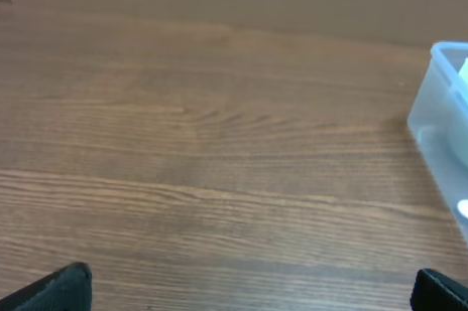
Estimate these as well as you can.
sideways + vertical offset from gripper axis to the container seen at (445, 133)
right: 18.9cm and down: 4.2cm
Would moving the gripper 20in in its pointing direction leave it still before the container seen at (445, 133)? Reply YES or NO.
NO
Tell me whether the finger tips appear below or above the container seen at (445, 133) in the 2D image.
below
